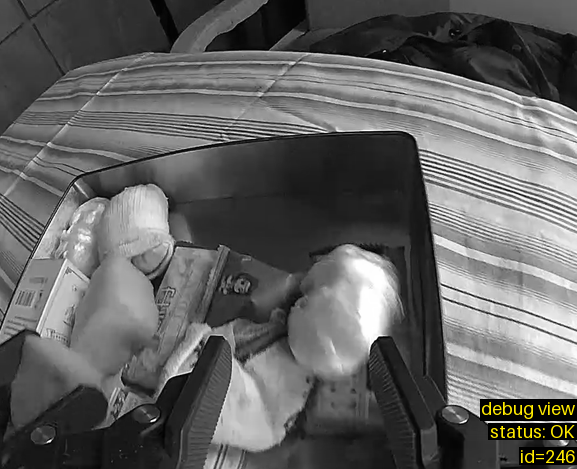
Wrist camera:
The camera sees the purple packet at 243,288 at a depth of 192 millimeters.
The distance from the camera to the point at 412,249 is 203 millimeters.
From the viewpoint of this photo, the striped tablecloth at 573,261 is 182 millimeters away.
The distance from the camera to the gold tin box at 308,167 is 239 millimeters.
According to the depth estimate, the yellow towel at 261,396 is 142 millimeters from the camera.
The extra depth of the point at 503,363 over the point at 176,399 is 77 millimeters.
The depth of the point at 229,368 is 116 millimeters.
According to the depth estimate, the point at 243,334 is 162 millimeters from the camera.
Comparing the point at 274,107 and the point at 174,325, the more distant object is the point at 274,107.
